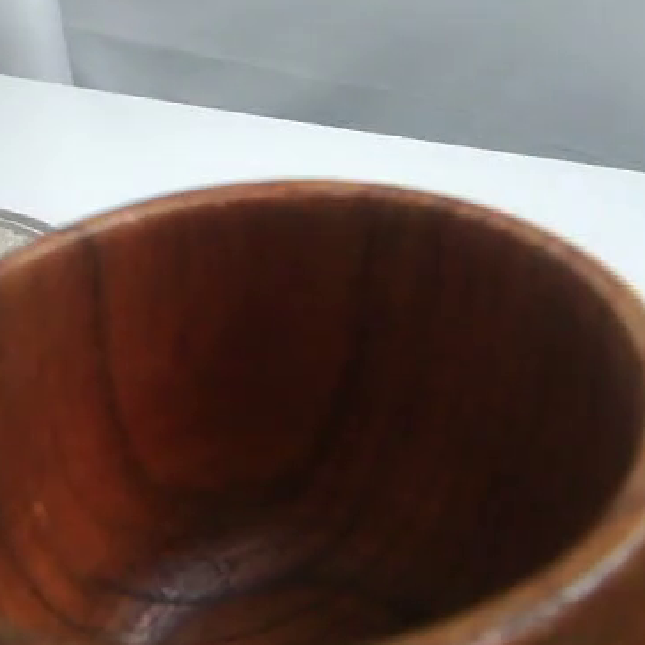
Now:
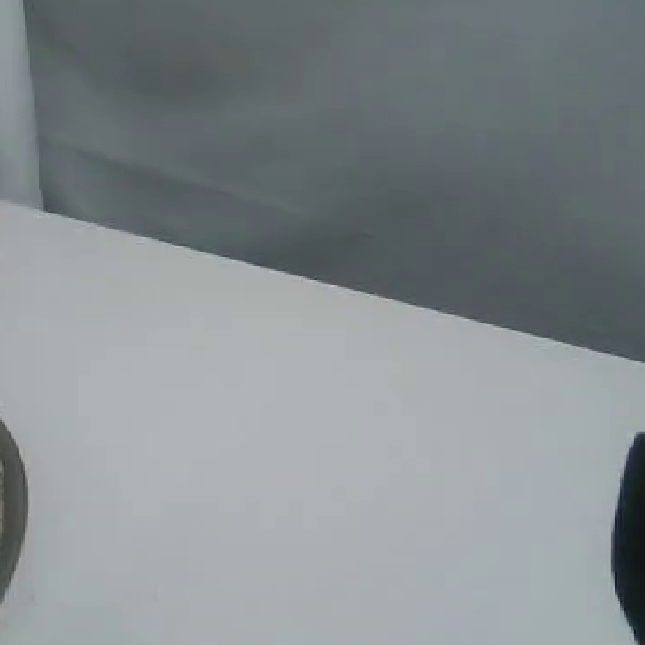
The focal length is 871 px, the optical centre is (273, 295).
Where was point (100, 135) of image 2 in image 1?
[119, 18]
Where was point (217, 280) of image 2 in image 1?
[244, 132]
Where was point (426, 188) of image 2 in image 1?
[429, 37]
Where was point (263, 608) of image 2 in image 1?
hidden
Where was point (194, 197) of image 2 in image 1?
[213, 70]
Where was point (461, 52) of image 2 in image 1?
out of view
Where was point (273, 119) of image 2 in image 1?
out of view
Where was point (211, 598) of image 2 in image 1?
hidden
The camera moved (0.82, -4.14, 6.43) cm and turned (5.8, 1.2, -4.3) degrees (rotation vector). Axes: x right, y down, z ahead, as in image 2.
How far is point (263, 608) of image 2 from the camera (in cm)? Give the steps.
In image 1: hidden, so can't triangulate
Estimated depth ≈ 33.2 cm
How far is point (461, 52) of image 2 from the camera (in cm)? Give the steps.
In image 1: out of view, so can't triangulate
Estimated depth ≈ 54.0 cm
